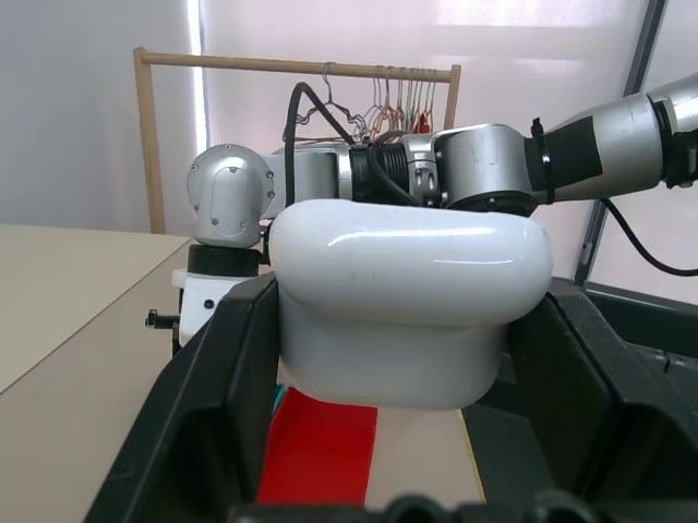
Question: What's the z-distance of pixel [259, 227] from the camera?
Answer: 31 centimeters

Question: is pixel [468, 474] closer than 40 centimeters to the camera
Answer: yep

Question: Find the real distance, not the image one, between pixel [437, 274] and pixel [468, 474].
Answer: 28 centimeters

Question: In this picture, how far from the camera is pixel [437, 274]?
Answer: 8 centimeters

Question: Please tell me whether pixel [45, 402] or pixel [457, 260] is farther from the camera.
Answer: pixel [45, 402]

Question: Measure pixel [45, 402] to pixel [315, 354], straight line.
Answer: 36 centimeters

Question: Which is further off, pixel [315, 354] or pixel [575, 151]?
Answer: pixel [575, 151]

